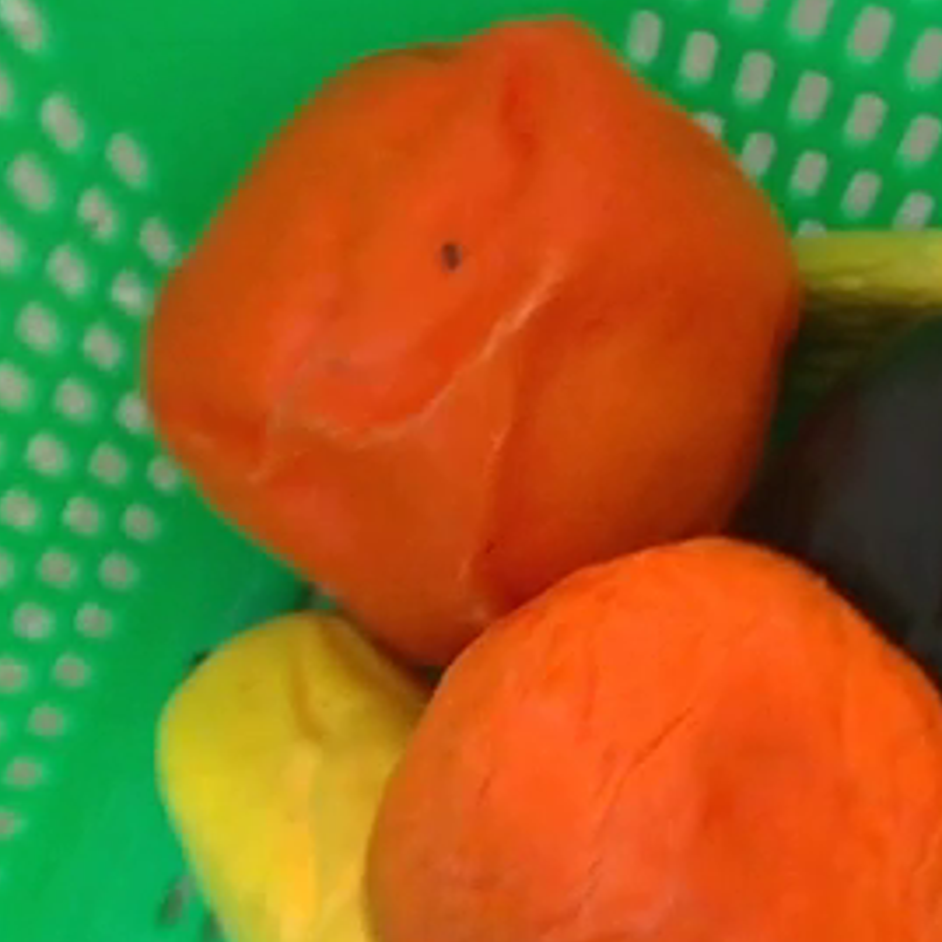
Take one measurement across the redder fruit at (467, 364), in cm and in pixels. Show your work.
True span ≈ 6.3 cm
Edges: (295, 566), (682, 114)
Apparent span = √((682 - 295)² + (566 - 114)²) = 595 px
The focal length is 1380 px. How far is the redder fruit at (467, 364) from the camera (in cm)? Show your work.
Depth = focal length × true span / apparent span = 1380 × 6.3 / 595 = 14.6 cm
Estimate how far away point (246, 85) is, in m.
0.153
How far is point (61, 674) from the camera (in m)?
0.176
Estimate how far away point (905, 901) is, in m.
0.116
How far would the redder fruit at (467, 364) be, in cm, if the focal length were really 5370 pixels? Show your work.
Depth = focal length × true span / apparent span = 5370 × 6.3 / 595 = 56.9 cm
